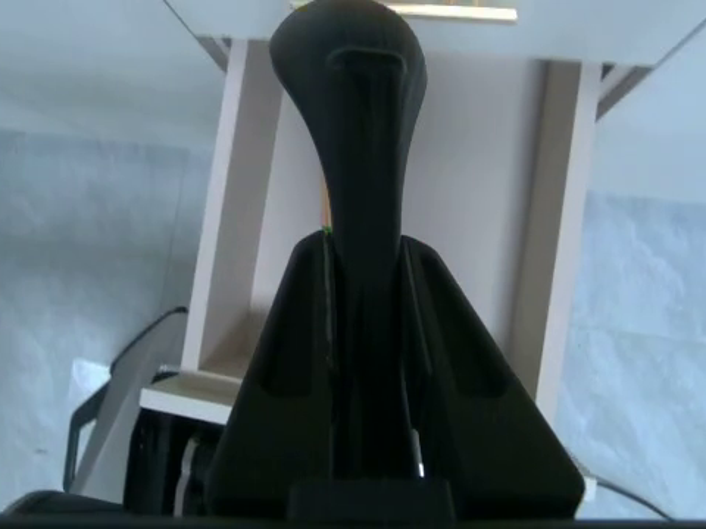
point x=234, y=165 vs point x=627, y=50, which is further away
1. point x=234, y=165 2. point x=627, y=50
1
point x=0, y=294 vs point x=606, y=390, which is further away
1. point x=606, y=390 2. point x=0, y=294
2
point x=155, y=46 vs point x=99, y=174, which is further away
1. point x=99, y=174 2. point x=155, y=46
1
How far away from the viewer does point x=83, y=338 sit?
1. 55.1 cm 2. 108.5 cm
2
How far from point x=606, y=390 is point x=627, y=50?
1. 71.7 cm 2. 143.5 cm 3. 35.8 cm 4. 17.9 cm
1
